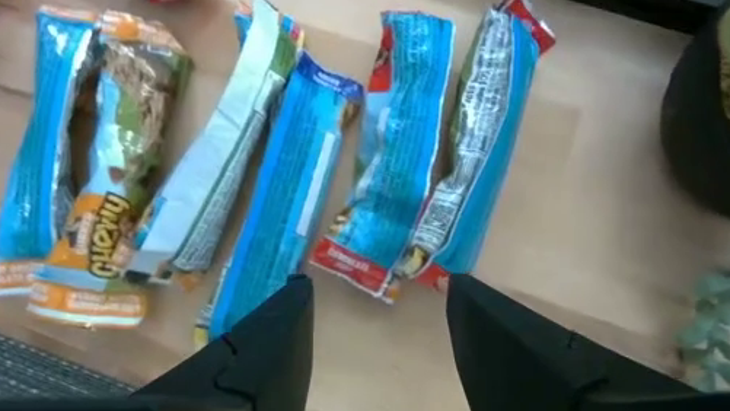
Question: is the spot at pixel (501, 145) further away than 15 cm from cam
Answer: yes

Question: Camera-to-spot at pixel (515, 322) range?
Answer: About 8.1 cm from the camera.

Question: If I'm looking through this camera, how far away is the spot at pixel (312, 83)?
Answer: It's roughly 20.6 cm from the lens.

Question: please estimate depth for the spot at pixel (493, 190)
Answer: 18.9 cm from the camera.

